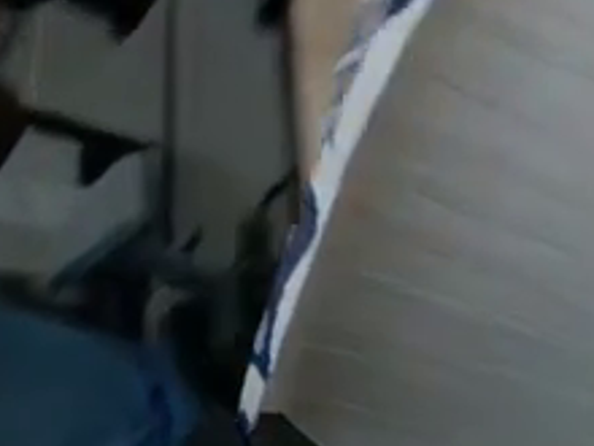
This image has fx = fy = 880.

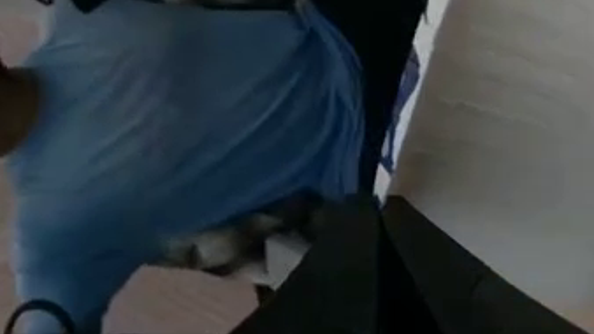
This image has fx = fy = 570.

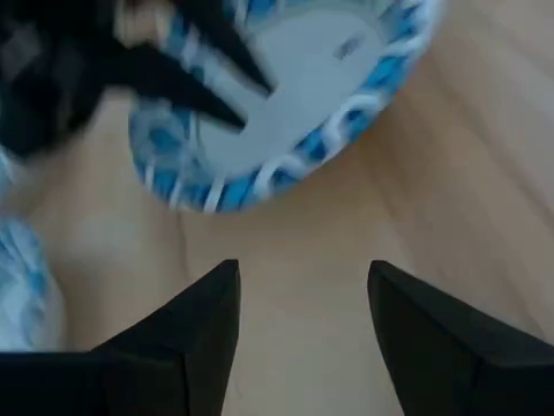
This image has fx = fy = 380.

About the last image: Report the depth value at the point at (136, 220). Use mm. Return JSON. {"value_mm": 265}
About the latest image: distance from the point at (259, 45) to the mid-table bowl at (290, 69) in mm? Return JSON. {"value_mm": 42}
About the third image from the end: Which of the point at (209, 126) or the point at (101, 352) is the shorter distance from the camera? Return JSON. {"value": "point at (101, 352)"}
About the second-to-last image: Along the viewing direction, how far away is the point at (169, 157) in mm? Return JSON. {"value_mm": 918}
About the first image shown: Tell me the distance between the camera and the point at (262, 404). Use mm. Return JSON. {"value_mm": 112}
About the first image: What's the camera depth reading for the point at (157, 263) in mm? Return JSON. {"value_mm": 1156}
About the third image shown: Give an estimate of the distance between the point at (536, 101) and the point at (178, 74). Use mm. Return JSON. {"value_mm": 161}
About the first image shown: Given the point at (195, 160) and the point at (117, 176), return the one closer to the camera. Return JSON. {"value": "point at (117, 176)"}
